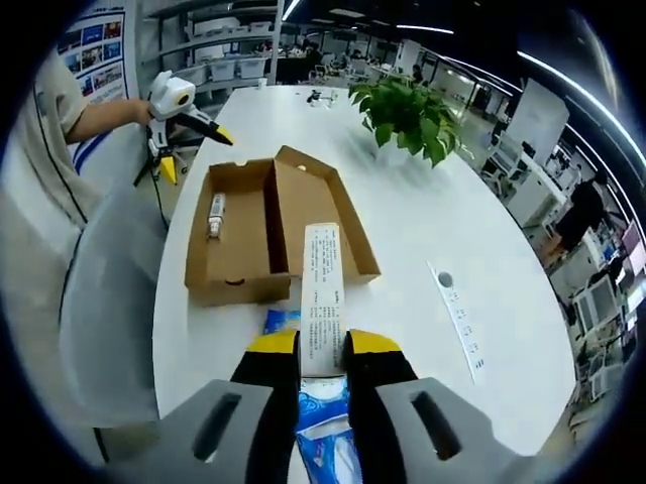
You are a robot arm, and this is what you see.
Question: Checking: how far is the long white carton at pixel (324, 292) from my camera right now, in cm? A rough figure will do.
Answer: It's roughly 13 cm from the lens.

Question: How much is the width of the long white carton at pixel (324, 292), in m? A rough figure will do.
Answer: It's about 0.03 m across.

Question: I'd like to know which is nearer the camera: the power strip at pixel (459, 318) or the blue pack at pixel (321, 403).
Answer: The blue pack is the nearer one.

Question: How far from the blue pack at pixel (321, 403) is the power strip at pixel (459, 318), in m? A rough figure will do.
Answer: 0.32 m

